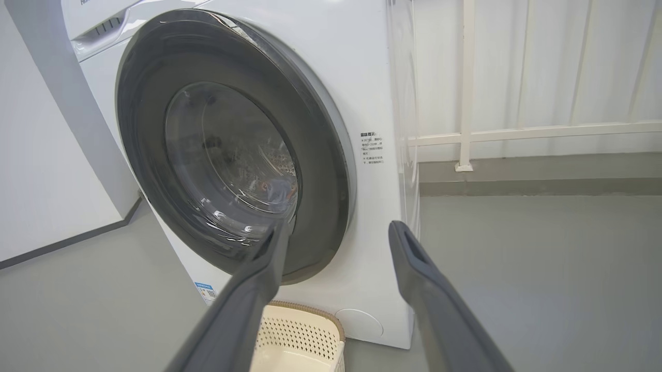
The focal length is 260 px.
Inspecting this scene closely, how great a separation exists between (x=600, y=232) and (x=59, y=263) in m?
2.233

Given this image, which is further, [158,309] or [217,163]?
[158,309]

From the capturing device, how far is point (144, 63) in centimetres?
36.7

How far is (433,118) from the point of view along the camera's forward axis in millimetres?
1036

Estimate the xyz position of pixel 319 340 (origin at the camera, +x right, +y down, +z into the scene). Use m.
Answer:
(-0.022, 0.327, 0.534)

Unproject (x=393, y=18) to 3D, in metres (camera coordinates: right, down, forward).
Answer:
(0.078, -0.206, 0.309)

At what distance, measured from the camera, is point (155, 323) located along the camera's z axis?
0.740 meters

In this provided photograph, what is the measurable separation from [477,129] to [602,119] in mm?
440

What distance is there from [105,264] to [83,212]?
487 mm

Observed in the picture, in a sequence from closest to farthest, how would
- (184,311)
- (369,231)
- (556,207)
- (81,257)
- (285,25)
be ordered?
(285,25) → (369,231) → (184,311) → (556,207) → (81,257)

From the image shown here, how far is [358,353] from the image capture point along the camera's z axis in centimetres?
54.3

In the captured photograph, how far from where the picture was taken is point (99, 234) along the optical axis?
141.9cm

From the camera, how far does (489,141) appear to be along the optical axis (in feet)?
3.534

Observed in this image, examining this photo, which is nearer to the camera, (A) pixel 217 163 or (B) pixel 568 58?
(A) pixel 217 163

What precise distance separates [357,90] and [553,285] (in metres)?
0.707

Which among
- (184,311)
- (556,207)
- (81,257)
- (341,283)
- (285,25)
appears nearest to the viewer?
(285,25)

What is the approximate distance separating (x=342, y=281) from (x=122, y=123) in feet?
1.632

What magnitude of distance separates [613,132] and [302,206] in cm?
126.3

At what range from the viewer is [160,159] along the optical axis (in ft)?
1.640

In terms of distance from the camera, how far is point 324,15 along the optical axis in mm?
300

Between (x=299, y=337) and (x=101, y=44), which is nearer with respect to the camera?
(x=101, y=44)

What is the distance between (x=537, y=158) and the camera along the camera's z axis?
1.112 metres

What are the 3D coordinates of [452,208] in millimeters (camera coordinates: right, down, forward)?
(491, 92, 1025)
